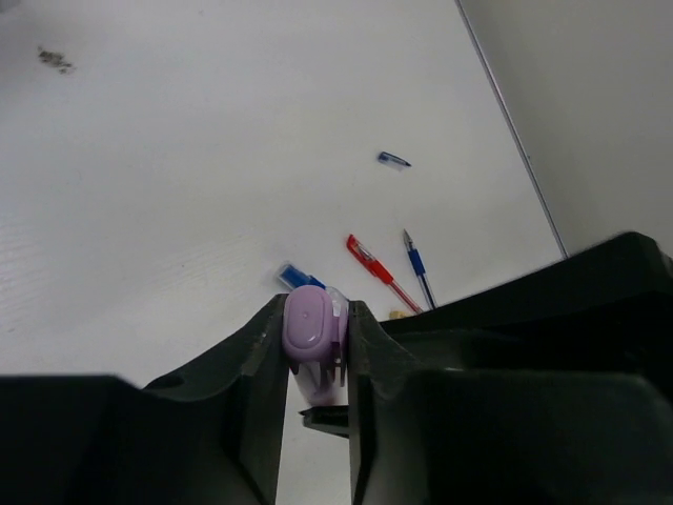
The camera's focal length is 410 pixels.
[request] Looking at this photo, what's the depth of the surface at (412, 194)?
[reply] roughly 48.5 cm
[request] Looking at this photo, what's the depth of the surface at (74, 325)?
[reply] roughly 25.9 cm
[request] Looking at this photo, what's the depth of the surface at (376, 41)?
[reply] roughly 51.4 cm
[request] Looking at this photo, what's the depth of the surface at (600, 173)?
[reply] roughly 70.8 cm
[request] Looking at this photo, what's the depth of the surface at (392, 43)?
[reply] roughly 53.4 cm
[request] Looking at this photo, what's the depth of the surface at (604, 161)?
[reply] roughly 69.7 cm
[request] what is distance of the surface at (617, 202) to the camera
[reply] roughly 70.6 cm
